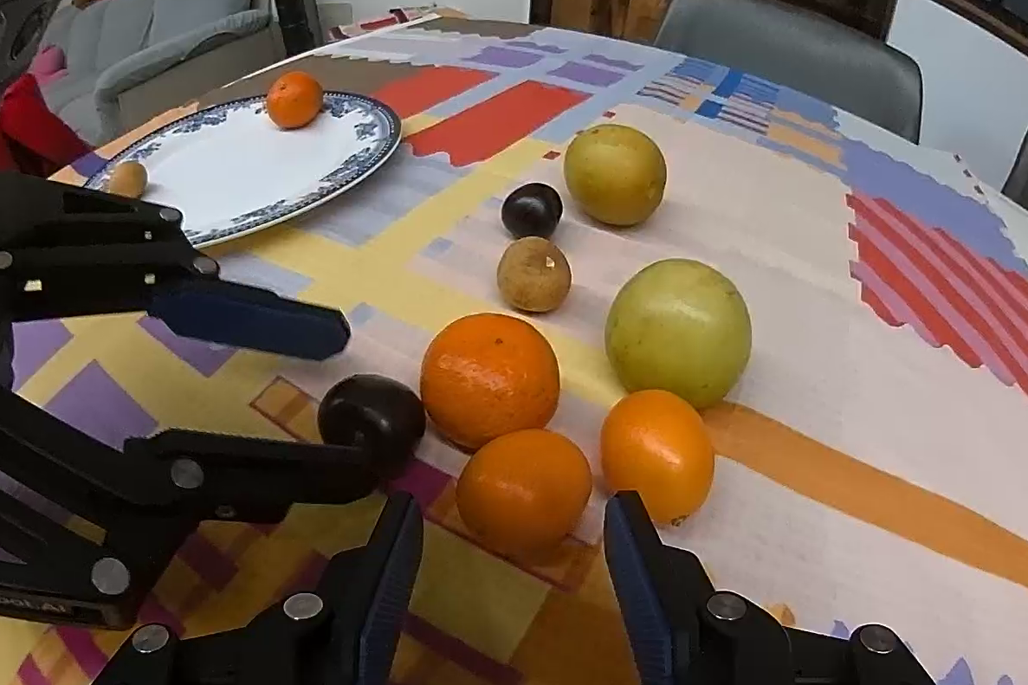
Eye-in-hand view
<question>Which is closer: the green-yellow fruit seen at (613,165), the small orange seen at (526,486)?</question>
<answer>The small orange, it seems.</answer>
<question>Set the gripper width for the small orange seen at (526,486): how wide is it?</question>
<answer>About 3.3 cm, judging by the image.</answer>
